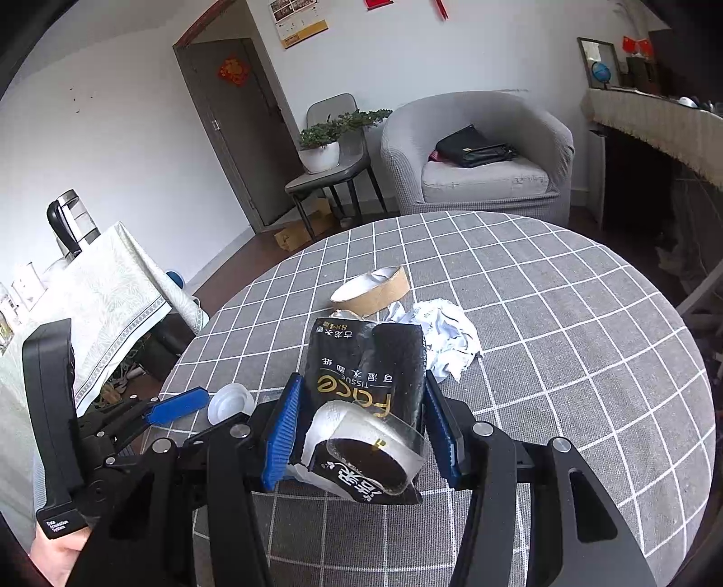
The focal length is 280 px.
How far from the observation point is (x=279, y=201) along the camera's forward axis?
248.9 centimetres

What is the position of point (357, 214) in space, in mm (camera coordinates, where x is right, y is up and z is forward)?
(-16, 442, 1319)

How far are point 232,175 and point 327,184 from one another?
53.27 inches

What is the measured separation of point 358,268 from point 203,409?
20.5cm

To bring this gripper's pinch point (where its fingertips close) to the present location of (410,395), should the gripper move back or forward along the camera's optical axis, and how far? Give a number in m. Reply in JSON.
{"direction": "back", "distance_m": 0.027}

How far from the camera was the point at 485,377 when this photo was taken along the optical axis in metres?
0.15

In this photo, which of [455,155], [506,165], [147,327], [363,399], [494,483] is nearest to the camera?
[494,483]

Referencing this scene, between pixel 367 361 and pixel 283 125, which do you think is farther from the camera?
pixel 283 125

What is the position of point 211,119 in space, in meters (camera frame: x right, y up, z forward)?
(-1.259, 1.560, 1.705)

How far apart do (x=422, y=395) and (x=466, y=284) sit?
0.14m

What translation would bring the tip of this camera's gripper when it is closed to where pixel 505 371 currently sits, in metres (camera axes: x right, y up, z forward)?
(0.086, -0.004, 0.019)

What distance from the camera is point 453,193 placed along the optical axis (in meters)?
0.88

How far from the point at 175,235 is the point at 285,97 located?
4.125 ft

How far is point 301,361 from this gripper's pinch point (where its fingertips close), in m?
0.09

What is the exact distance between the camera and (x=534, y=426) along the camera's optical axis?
116mm

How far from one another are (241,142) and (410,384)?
8.733ft

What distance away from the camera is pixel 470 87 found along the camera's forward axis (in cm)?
100.8

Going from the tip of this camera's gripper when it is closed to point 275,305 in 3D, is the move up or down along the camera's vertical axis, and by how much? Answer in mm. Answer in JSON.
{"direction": "up", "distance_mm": 36}

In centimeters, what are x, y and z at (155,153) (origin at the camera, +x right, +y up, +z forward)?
(-151.4, 111.4, 139.8)

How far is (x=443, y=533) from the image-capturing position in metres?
0.09

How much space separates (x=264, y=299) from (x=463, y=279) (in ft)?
0.69

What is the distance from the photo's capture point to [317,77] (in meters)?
1.23

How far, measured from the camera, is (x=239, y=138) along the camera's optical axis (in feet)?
6.52

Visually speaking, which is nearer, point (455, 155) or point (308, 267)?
point (308, 267)

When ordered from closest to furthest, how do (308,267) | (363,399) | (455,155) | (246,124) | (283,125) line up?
(363,399)
(308,267)
(455,155)
(246,124)
(283,125)

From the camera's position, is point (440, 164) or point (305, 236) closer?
point (440, 164)

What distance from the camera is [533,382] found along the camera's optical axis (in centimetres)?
13.5
